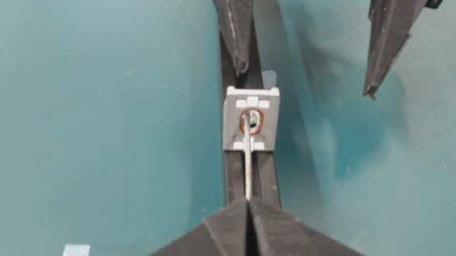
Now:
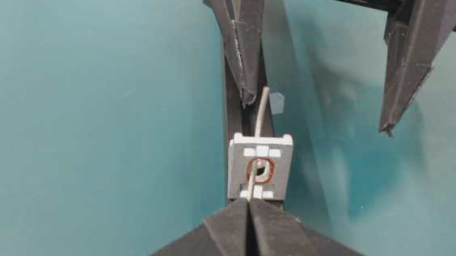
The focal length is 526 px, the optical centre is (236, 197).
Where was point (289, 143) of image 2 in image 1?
[276, 94]
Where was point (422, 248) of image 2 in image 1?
[404, 202]
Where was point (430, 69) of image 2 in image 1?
[408, 35]
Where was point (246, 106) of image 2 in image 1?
[239, 74]
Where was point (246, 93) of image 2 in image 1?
[239, 61]
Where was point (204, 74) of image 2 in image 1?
[202, 55]
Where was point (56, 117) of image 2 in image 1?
[64, 93]
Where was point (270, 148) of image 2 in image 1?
[259, 100]
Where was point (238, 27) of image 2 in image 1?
[232, 1]
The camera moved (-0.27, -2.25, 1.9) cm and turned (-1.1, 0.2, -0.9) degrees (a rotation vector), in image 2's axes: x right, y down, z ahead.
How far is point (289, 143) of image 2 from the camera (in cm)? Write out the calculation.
Same point in image 1: (276, 94)
Lens distortion: small
Corrected for the turn = (276, 94) rotated by (1.1, -0.2, 0.9) degrees = (276, 84)
Shift in y = 84 − 143 = -59 px
Pixels from centre = 84 − 197 = -113 px
Depth = (focal length × move down − pixels from centre × move ahead) / shift = (526 × (-2.25) − (-113) × 1.9) / (-59) = (-1183.5 − (-214.7)) / (-59) = -968.8 / (-59) = 16.4 cm
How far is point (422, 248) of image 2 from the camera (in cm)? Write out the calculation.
Same point in image 1: (404, 202)
Lens distortion: small
Corrected for the turn = (404, 202) rotated by (1.1, -0.2, 0.9) degrees = (402, 195)
Shift in y = 195 − 248 = -53 px
Pixels from centre = 195 − 197 = -2 px
Depth = (focal length × move down − pixels from centre × move ahead) / shift = (526 × (-2.25) − (-2) × 1.9) / (-53) = (-1183.5 − (-3.8)) / (-53) = -1179.7 / (-53) = 22.3 cm
